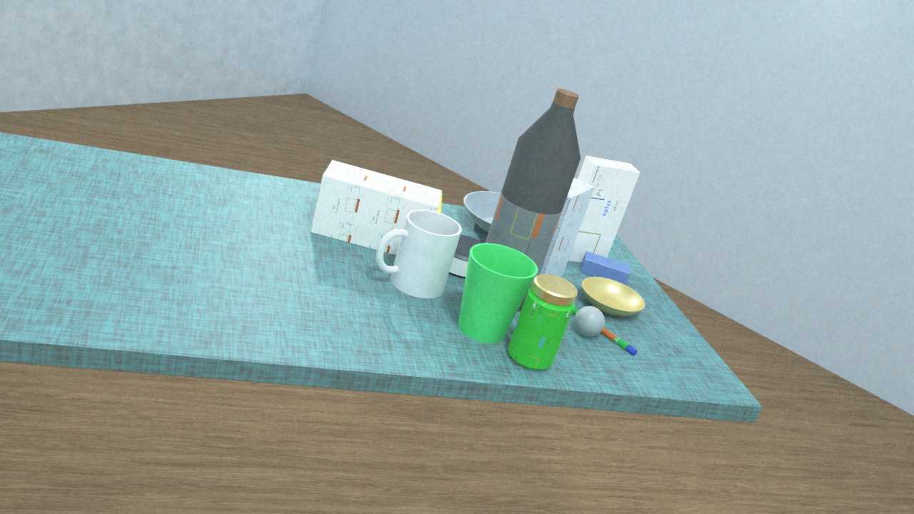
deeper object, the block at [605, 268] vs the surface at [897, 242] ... surface at [897, 242]
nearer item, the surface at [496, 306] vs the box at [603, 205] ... surface at [496, 306]
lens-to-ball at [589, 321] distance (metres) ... 1.15
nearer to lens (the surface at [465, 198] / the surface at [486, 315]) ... surface at [486, 315]
